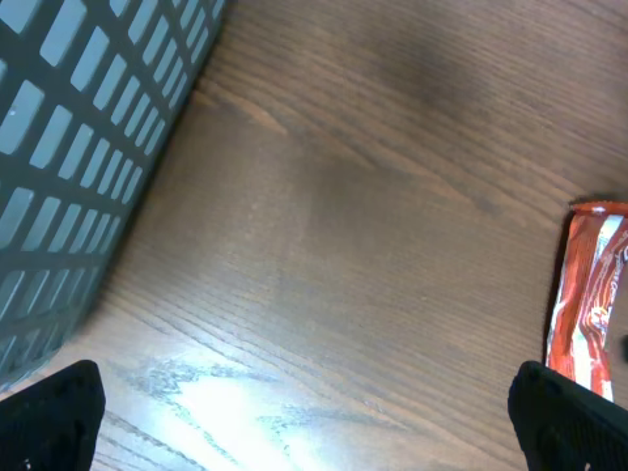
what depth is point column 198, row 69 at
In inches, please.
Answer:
The camera sees point column 198, row 69 at a depth of 12.3 inches.
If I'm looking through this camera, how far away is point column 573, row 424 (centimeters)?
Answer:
The distance between the lens and point column 573, row 424 is 7.3 centimeters.
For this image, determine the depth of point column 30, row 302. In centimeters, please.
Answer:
The range from the camera to point column 30, row 302 is 20.9 centimeters.
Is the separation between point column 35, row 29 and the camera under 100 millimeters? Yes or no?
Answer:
No.
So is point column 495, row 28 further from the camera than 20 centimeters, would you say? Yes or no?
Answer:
Yes.
